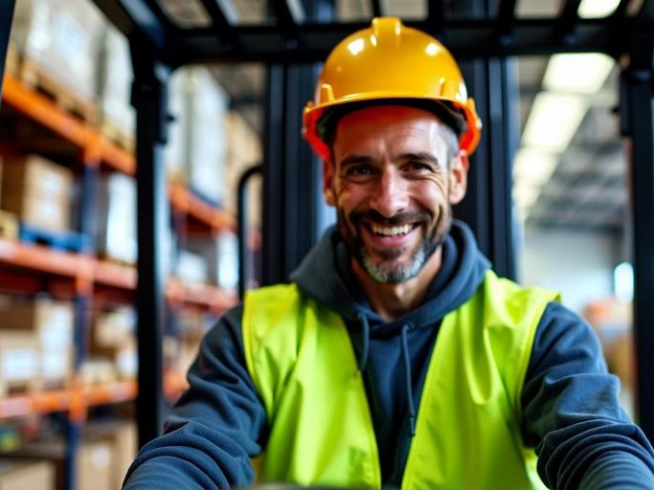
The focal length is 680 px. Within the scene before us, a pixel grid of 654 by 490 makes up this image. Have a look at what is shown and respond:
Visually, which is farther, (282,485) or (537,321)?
(537,321)

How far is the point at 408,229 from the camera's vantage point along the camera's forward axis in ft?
5.75

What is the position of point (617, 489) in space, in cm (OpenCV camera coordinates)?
(49, 41, 110)

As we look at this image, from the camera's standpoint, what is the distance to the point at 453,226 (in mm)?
2047

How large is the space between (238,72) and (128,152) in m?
5.46

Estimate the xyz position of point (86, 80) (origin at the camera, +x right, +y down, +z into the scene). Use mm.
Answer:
(-1541, -1060, 4526)

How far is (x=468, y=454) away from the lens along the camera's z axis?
1617 mm

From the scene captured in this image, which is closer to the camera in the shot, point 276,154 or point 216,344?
point 216,344

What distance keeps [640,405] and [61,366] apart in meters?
3.63

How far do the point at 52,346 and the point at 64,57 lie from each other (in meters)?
1.75

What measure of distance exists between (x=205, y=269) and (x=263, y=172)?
5.12 metres

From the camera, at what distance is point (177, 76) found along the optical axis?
6830 mm

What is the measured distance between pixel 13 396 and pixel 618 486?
3.65 meters

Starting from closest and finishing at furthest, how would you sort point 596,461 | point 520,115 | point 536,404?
1. point 596,461
2. point 536,404
3. point 520,115

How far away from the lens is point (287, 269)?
8.19ft

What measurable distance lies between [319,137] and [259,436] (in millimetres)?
838

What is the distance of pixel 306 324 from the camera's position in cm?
180

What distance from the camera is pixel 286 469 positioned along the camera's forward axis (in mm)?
1724

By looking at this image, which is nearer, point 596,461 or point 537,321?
point 596,461

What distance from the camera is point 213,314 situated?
8455 mm

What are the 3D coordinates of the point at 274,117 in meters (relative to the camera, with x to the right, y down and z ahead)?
(-0.20, -0.48, 2.58)

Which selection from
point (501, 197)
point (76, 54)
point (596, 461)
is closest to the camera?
point (596, 461)

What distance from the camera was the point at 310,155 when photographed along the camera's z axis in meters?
2.56
